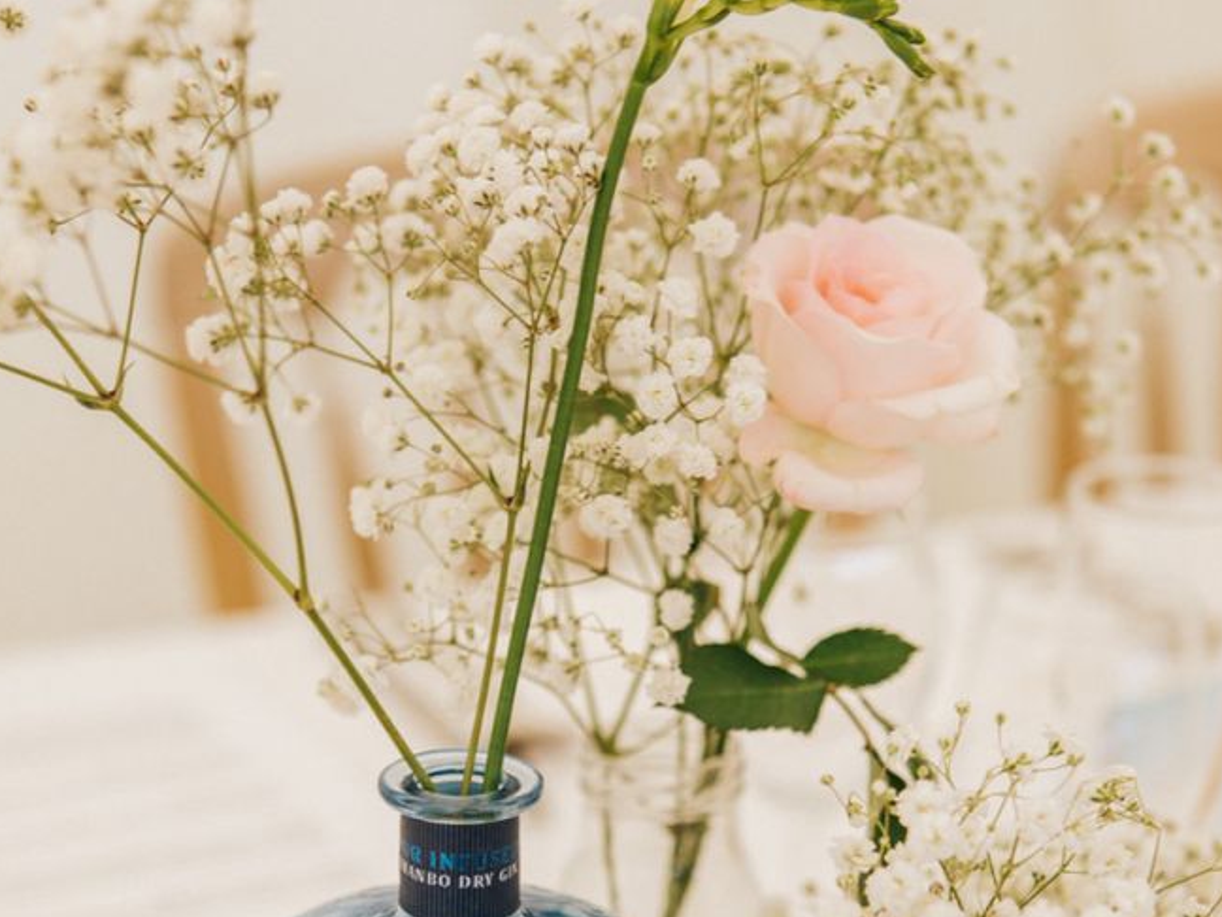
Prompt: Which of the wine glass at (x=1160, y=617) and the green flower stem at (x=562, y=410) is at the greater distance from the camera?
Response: wine glass

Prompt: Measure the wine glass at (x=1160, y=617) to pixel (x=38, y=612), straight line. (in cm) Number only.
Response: 129.9

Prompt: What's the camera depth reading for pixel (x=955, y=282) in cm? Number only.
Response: 71.8

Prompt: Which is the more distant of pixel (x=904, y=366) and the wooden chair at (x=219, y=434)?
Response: wooden chair at (x=219, y=434)

